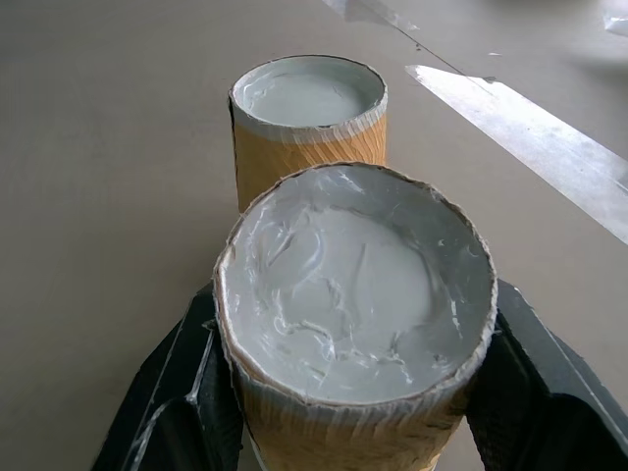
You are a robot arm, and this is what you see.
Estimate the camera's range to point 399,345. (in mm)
67
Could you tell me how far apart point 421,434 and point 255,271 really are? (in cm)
4.1
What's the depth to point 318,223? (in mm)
80
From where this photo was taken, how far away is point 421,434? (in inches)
2.6
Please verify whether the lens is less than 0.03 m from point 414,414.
Nope.
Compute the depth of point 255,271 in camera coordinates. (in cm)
7.4
